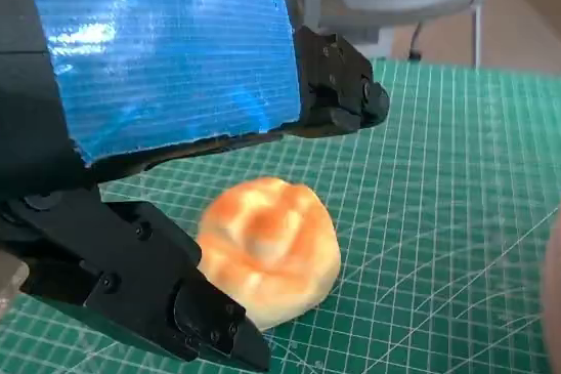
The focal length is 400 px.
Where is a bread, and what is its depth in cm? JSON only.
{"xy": [266, 236], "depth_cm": 18.8}
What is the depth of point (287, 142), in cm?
29.1
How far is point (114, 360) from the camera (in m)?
0.196
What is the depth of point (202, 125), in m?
0.069
